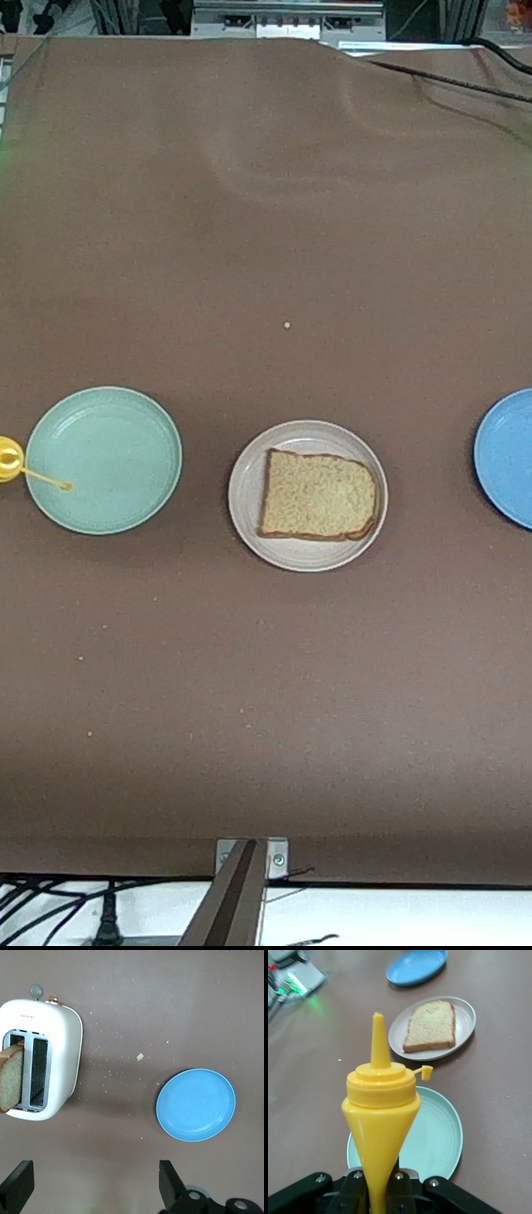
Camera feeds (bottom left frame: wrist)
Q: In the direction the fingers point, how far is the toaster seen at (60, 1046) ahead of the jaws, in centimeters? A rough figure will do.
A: 21 centimeters
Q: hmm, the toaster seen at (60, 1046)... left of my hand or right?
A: left
